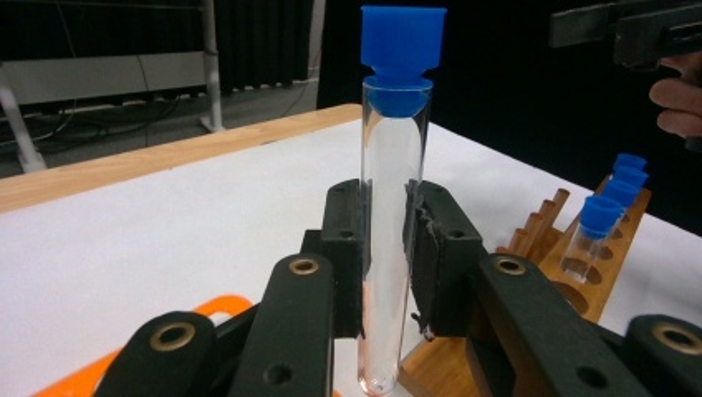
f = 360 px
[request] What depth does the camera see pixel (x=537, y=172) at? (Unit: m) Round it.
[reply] ~0.50 metres.
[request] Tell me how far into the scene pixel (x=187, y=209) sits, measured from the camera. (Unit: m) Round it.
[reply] ~0.33 metres.
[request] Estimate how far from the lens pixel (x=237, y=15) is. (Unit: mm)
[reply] ~2100 millimetres.
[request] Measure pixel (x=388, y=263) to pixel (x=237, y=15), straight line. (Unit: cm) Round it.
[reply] ~239 centimetres.
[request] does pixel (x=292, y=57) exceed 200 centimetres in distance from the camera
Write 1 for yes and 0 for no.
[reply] 1
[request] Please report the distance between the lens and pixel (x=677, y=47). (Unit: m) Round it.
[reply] ~0.19 metres.
